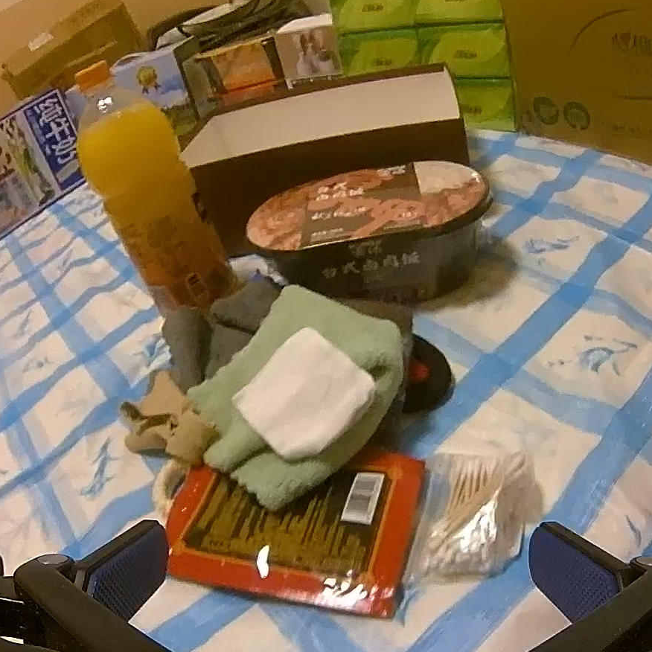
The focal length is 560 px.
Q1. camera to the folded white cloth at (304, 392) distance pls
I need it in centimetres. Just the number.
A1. 34.2

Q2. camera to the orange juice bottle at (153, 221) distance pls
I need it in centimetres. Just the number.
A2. 44.5

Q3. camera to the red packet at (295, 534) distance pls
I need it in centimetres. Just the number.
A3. 32.4

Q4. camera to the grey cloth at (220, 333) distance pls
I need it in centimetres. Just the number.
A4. 47.8

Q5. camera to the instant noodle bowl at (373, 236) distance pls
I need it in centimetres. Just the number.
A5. 41.5

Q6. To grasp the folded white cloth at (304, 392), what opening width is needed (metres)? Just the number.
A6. 0.074

